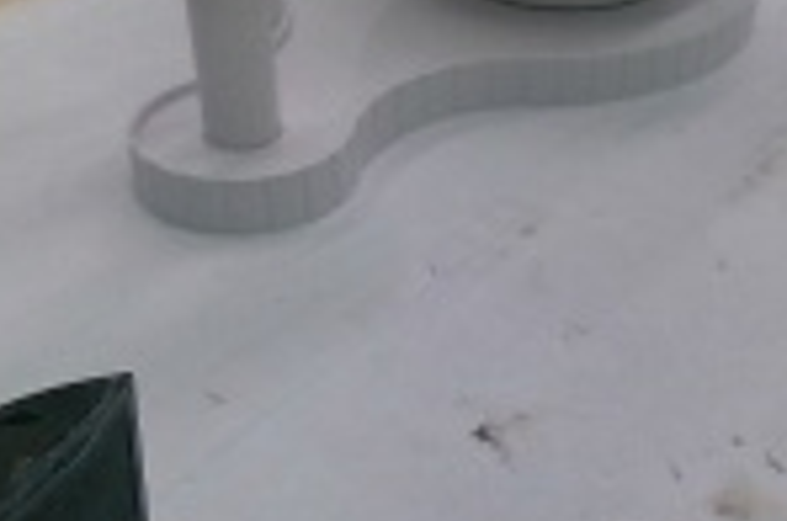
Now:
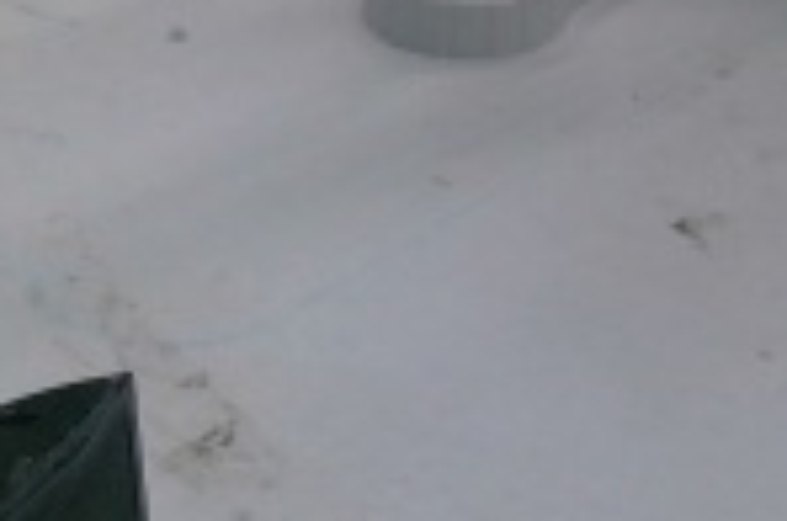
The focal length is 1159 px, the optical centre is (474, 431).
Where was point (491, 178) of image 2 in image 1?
[272, 388]
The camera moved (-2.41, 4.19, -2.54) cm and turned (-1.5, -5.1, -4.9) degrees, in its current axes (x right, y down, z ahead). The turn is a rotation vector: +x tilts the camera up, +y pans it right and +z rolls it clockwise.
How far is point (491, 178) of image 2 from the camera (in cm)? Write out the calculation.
In image 1: (272, 388)
Lens distortion: small
Without the rotation = (272, 388) rotated by (1.5, 5.1, 4.9) degrees = (382, 346)
Parallax in y = 346 − 178 = 168 px
Pixels from centre = 346 − 431 = -85 px
Depth = (focal length × move down − pixels from centre × move ahead) / parallax = (1159 × 4.19 − (-85) × (-2.54)) / 168 = (4856.21 − 215.9) / 168 = 4640.31 / 168 = 27.6 cm
